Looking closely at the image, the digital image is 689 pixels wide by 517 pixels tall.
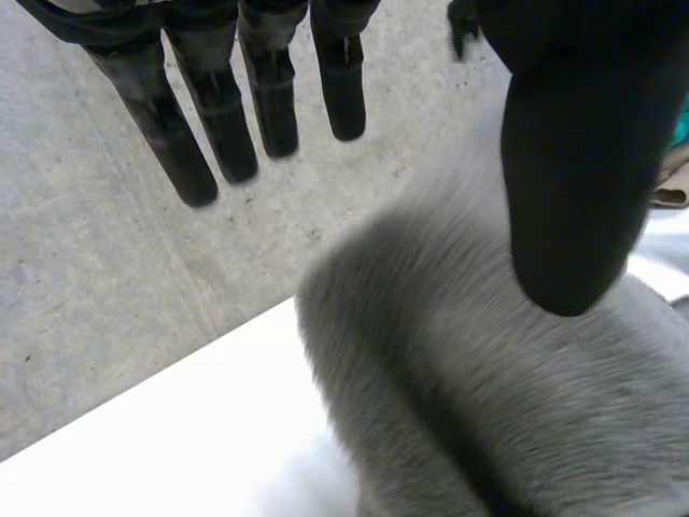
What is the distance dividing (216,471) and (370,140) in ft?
1.919

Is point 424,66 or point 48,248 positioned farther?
point 424,66

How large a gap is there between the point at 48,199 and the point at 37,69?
0.519 feet

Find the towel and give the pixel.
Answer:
[484, 410]

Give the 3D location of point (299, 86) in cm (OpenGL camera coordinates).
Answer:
(-7.3, 28.2, -67.7)

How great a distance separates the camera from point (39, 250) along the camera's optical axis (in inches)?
20.61

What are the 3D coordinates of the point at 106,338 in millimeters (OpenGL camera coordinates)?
(-322, -103, -565)

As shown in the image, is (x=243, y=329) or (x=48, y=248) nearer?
(x=48, y=248)

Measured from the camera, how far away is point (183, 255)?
23.88 inches

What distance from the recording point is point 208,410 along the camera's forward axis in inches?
16.39

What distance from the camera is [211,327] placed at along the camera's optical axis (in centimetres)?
63.2

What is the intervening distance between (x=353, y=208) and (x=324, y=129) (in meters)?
0.140

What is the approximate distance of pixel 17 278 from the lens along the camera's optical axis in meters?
0.514

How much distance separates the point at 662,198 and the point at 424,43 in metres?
0.527

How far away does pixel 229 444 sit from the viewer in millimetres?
346

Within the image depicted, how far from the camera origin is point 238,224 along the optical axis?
2.105 ft

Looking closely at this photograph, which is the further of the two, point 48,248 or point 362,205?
point 362,205

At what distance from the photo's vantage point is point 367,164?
745mm
